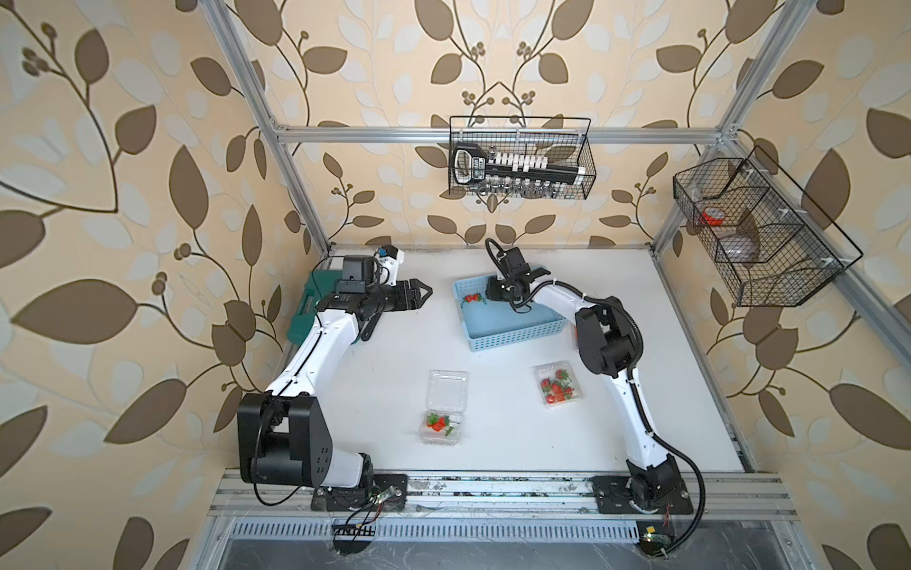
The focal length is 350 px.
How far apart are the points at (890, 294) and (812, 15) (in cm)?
58.4
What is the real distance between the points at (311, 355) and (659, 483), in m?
0.655
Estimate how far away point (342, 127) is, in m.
0.943
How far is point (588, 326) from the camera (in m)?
0.640
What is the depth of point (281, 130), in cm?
93.0
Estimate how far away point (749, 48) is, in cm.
79.5
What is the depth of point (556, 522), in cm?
72.5
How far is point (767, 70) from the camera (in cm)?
79.7
